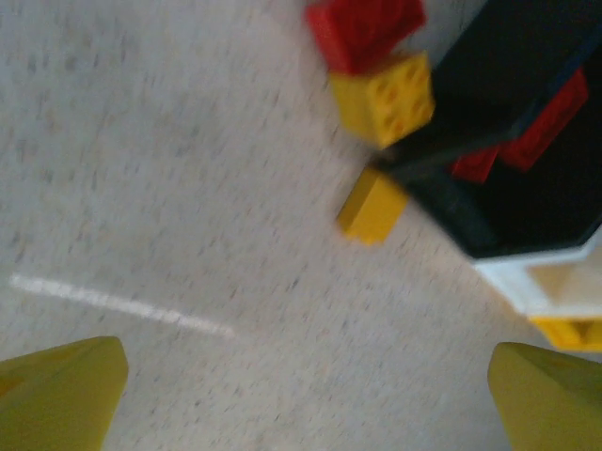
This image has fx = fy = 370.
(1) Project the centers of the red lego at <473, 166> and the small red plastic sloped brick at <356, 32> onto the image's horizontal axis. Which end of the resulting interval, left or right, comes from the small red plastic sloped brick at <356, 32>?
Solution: Left.
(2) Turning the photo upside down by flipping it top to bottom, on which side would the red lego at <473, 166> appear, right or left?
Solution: Right.
